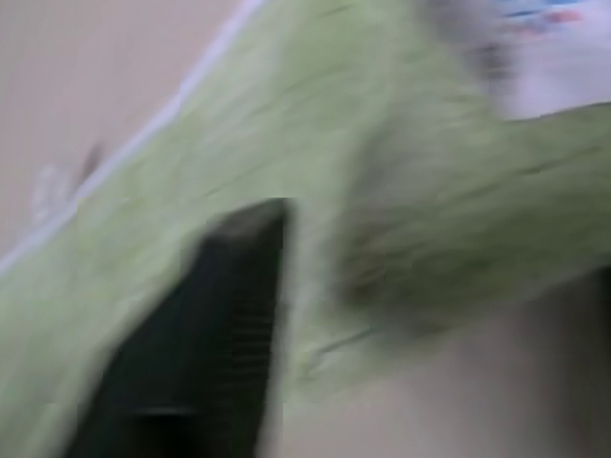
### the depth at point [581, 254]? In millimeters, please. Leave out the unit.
77

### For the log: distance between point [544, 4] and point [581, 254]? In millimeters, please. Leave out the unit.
37

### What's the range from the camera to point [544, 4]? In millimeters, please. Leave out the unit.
86

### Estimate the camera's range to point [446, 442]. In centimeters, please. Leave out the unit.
10.0

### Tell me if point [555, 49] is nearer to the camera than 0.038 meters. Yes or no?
no

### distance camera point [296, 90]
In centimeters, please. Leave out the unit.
12.7

